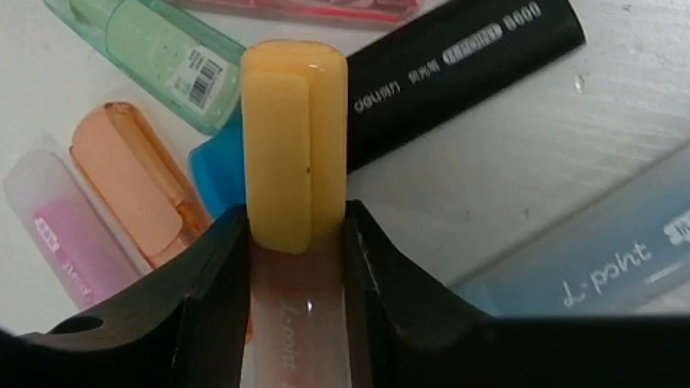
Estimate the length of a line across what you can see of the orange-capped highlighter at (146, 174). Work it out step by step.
Physical size ≈ 2.5 cm
Opposite edges: (105, 204), (171, 156)
Size in pixels = √((171 − 105)² + (204 − 156)²) = 82 px
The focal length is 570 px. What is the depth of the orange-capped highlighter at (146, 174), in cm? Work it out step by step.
Depth = focal length × physical size ÷ size in pixels = 570 × 2.5 ÷ 82 = 17.4 cm
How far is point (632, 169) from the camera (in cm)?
13.0
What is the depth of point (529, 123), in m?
0.137
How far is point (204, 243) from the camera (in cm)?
11.1
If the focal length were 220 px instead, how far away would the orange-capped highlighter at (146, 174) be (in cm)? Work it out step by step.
Depth = focal length × physical size ÷ size in pixels = 220 × 2.5 ÷ 82 = 6.7 cm
